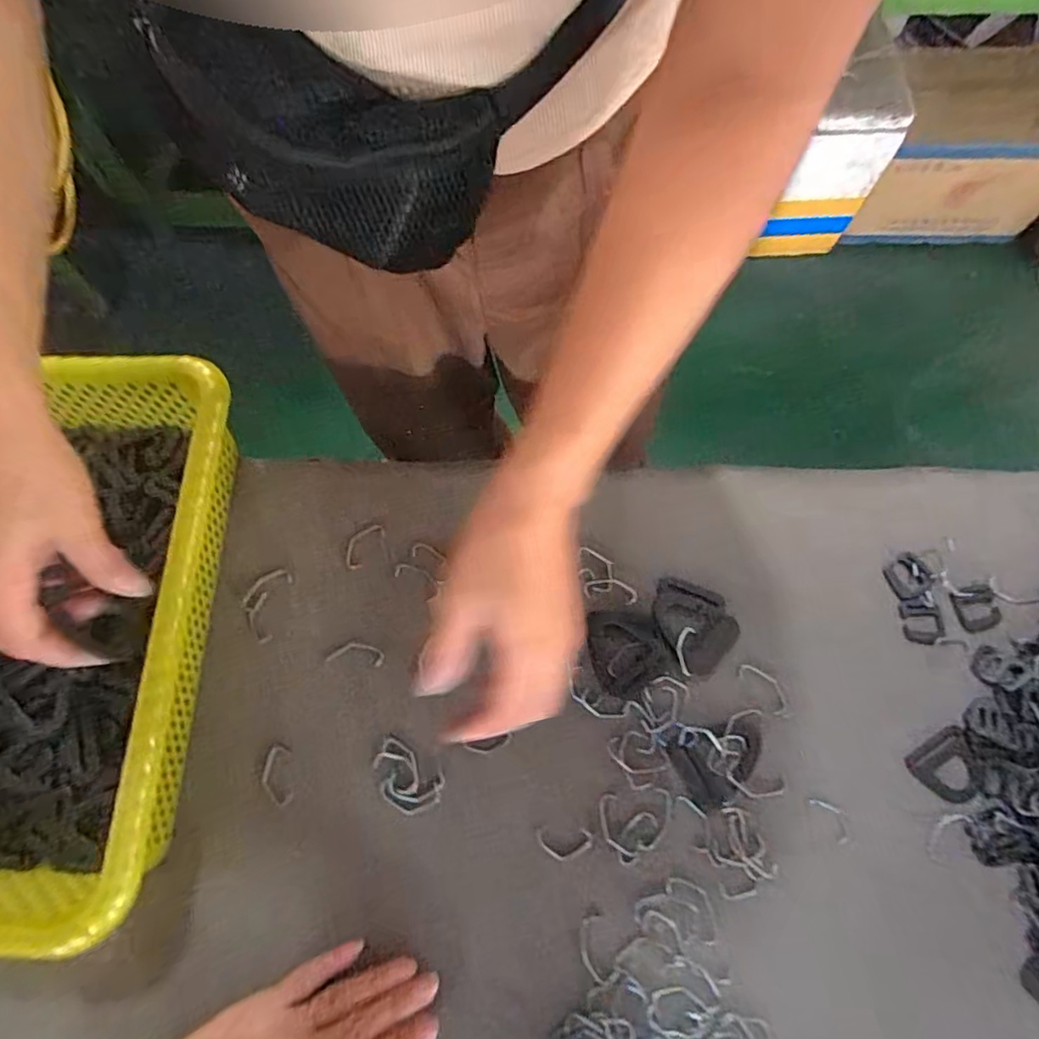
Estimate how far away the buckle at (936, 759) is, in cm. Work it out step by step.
Endpoints: (926, 738), (968, 801)
True size ≈ 5.1 cm
Size in the image = √((968 − 926)² + (801 − 738)²) = 76 px
Focal length ≈ 600 px
Depth = focal length × true size ÷ size in the image = 600 × 5.1 ÷ 76 = 40.3 cm
